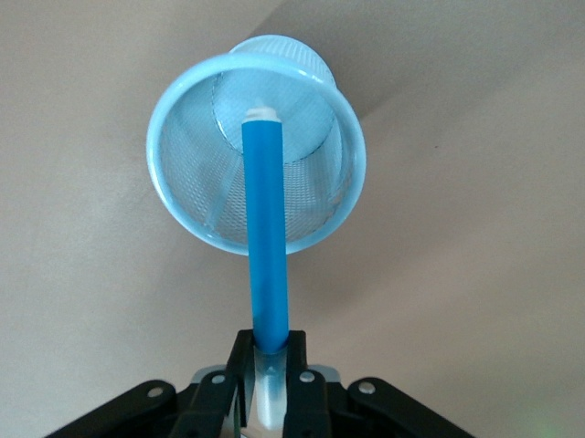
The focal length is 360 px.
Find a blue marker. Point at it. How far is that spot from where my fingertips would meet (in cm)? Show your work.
Where the fingertips would meet: pixel (271, 349), depth ≈ 16.4 cm
Blue marker: pixel (260, 127), depth ≈ 13.0 cm
Forward = object depth − fingertip depth = 13.0 − 16.4 = -3.4 cm
Right of the fingertips ≈ -0.2 cm
Down from the fingertips ≈ -9.4 cm
Distance = √(forward² + right² + down²) = √((-3.4)² + (-0.2)² + (-9.4)²) = 10.0 cm
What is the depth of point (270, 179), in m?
0.13
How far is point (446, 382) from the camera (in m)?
0.37
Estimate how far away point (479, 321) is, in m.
0.32
